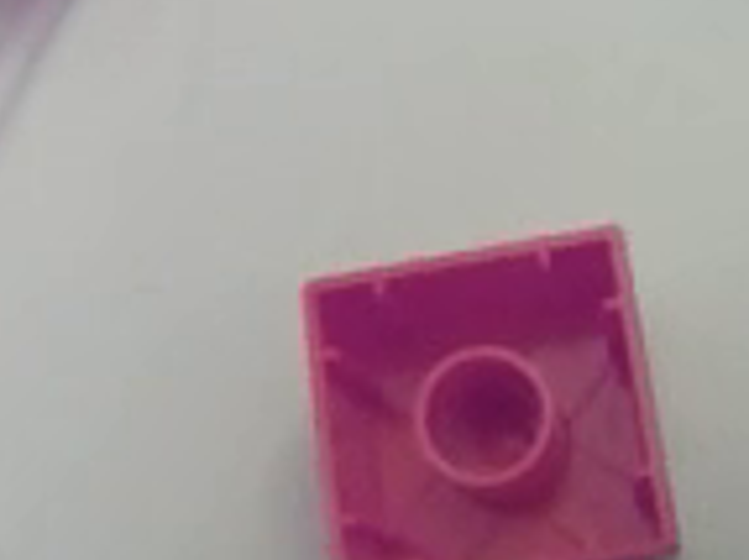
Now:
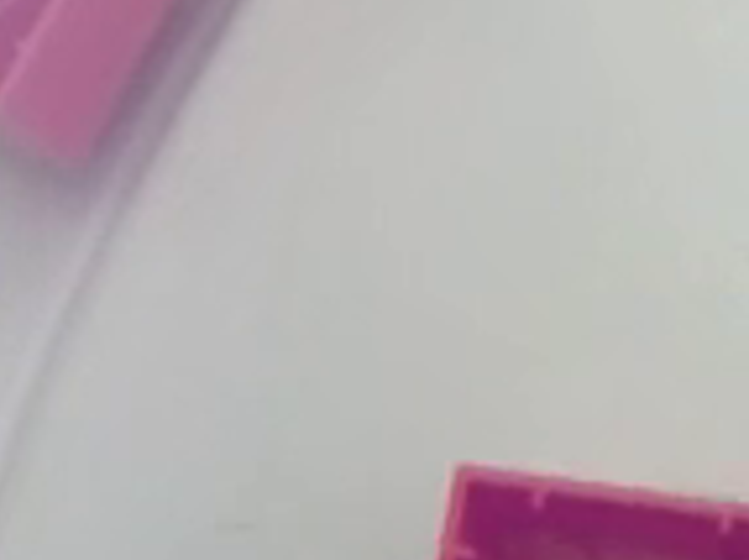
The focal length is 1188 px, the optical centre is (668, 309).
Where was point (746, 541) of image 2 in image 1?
[573, 266]
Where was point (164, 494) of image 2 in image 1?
[78, 274]
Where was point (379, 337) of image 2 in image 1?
[277, 131]
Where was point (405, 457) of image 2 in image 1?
[296, 234]
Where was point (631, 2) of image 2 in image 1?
out of view
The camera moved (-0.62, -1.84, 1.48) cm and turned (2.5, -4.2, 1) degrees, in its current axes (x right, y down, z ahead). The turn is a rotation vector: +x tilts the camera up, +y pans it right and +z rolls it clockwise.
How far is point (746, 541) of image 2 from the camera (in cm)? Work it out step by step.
Same point in image 1: (573, 266)
Lens distortion: small
Corrected for the turn = (573, 266) rotated by (-2.5, 4.2, -1) degrees = (660, 319)
Shift in y = 319 − 541 = -222 px
Pixels from centre = 319 − 309 = 10 px
Depth = (focal length × move down − pixels from centre × move ahead) ÷ shift = (1188 × (-1.84) − 10 × 1.48) ÷ (-222) = (-2185.92 − 14.8) ÷ (-222) = -2200.72 ÷ (-222) = 9.9 cm
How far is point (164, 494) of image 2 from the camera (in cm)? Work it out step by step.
Same point in image 1: (78, 274)
Lens distortion: too large to triangulate
Depth by eye ≈ 12.7 cm
